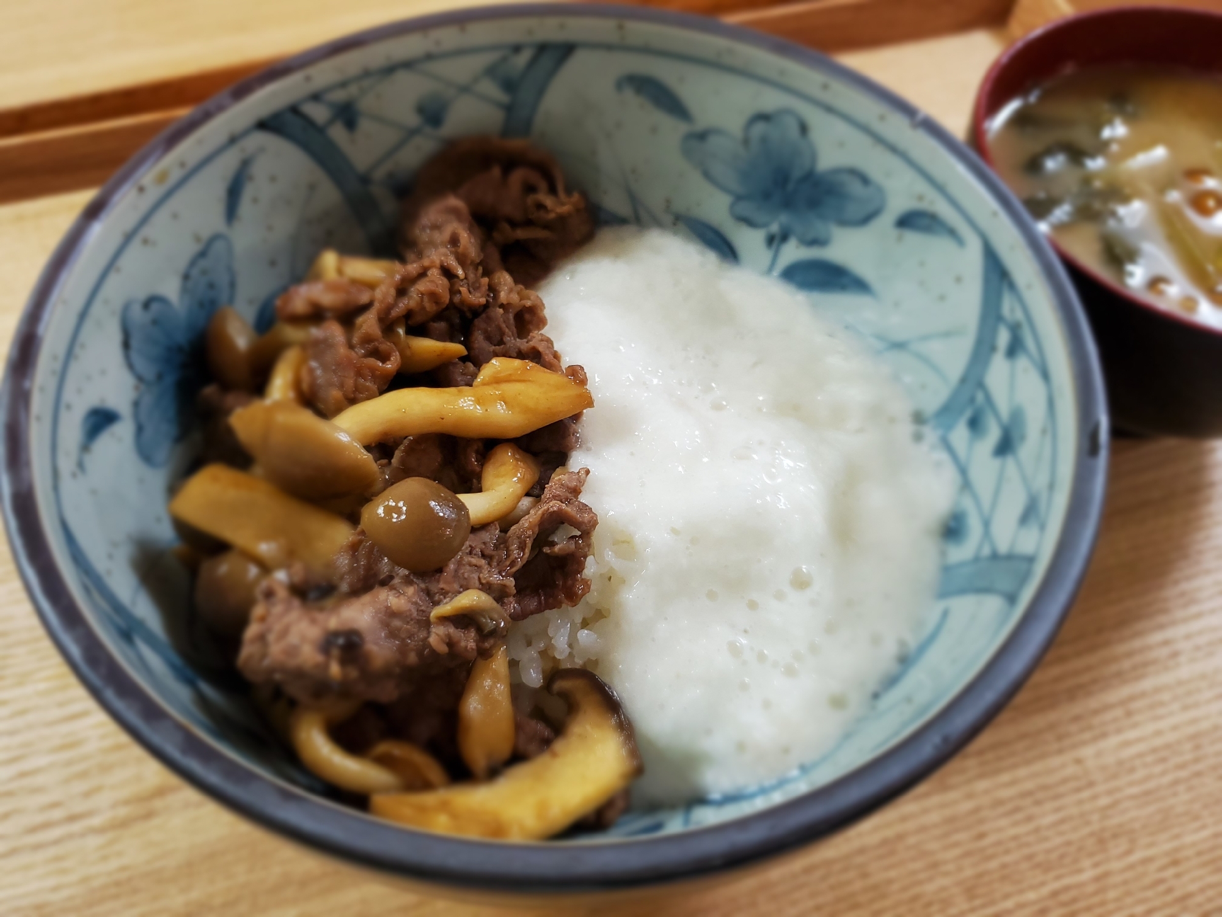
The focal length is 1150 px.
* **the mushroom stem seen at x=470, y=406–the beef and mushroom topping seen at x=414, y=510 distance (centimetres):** 2.5
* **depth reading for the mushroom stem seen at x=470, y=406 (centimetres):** 19.2
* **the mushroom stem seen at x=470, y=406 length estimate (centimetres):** 4.3
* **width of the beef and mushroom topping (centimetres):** 6.7
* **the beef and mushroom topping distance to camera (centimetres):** 17.4
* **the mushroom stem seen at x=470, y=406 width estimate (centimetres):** 1.1
